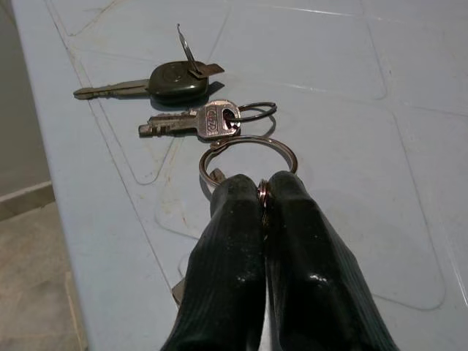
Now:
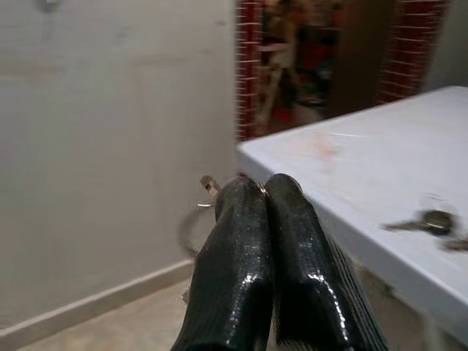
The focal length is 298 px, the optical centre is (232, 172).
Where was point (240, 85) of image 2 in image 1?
out of view
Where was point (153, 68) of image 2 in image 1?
out of view
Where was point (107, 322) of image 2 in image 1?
[25, 223]
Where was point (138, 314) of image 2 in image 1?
[58, 215]
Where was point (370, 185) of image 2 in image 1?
[146, 25]
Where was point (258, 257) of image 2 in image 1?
on the gripper
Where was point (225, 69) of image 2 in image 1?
out of view
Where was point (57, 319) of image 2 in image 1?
out of view
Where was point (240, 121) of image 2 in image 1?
out of view
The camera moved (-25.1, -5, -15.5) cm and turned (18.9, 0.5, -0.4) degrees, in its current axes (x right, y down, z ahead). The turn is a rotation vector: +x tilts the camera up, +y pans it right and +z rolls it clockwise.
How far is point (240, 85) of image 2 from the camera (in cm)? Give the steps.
In image 1: out of view, so can't triangulate
Depth ≈ 89.9 cm
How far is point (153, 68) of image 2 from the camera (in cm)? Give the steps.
In image 1: out of view, so can't triangulate
Depth ≈ 81.3 cm
